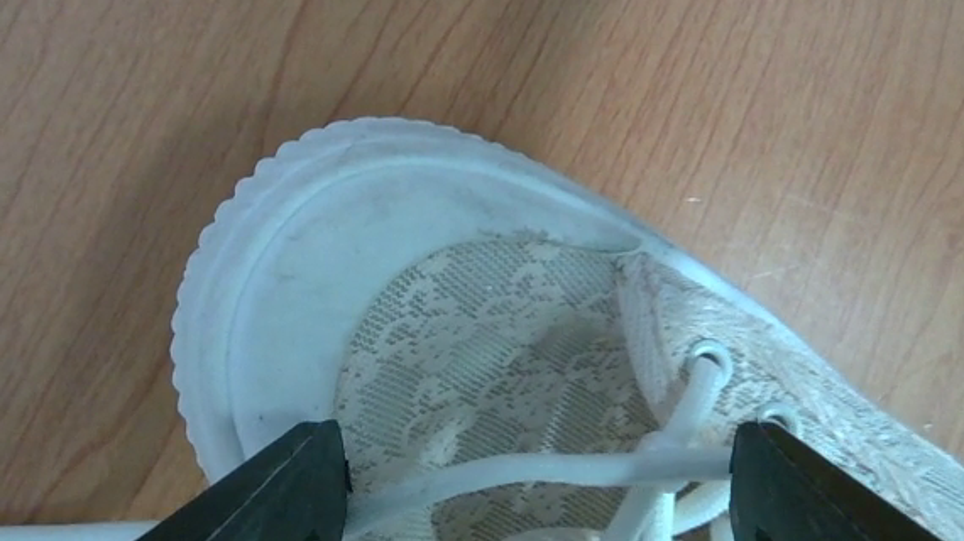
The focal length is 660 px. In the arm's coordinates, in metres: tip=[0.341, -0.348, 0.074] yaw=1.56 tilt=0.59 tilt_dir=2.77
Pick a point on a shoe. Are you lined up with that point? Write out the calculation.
Shoe: at (531, 371)
Spot straight below the gripper: (520, 445)
Offset right in the picture ≈ 0.004 m
Offset up in the picture ≈ 0.011 m
Picture right, in the arm's axes = (cos(yaw), sin(yaw)) = (cos(1.56), sin(1.56)) = (0.011, 1.000)
Picture up, in the arm's axes = (-sin(yaw), cos(yaw)) = (-1.000, 0.011)
Move = offset right · picture right + offset up · picture up = 0.004 · (0.011, 1.000) + 0.011 · (-1.000, 0.011) = (-0.011, 0.004) m
Target = tip + move = (0.341, -0.348) + (-0.011, 0.004) = (0.330, -0.344) m
Length of the move = √((-0.011)² + 0.004²) = 0.012 m
Lined up (within 0.02 m)? 0.012 < 0.02, so yes
